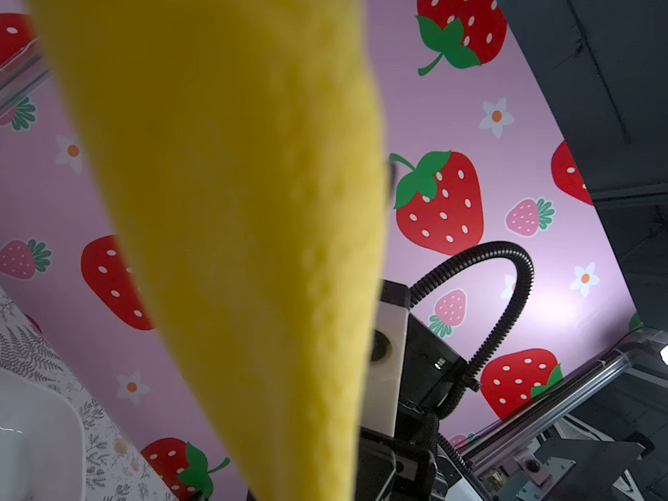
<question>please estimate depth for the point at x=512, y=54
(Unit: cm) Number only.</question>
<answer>67.8</answer>
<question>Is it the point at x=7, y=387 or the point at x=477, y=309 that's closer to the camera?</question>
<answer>point at x=7, y=387</answer>
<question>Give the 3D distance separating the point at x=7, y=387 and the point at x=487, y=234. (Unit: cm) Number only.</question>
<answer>74.8</answer>
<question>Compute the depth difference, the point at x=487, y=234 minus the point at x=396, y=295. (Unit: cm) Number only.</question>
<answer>51.5</answer>
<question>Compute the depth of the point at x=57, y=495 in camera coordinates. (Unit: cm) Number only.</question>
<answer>34.5</answer>
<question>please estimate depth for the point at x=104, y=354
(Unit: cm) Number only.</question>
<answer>59.8</answer>
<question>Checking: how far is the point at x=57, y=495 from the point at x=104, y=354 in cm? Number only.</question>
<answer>28.6</answer>
